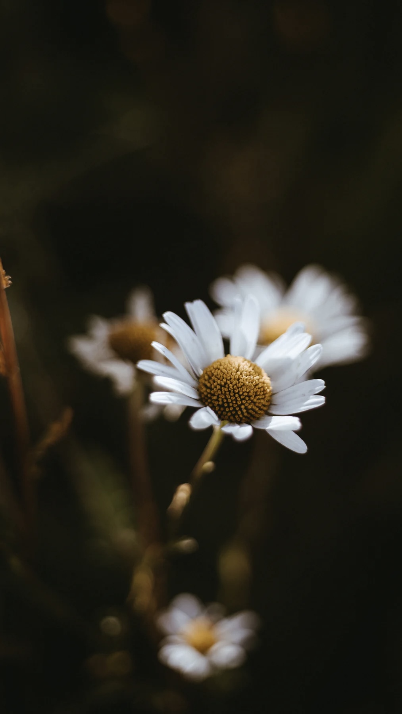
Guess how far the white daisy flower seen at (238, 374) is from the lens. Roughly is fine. Around 14 cm.
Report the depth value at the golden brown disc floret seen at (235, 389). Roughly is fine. I'd say 14 cm.
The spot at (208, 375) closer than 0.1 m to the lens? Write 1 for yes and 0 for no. 0
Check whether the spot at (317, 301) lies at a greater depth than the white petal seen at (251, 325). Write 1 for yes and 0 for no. 1
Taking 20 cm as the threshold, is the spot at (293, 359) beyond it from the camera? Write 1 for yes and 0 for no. 0
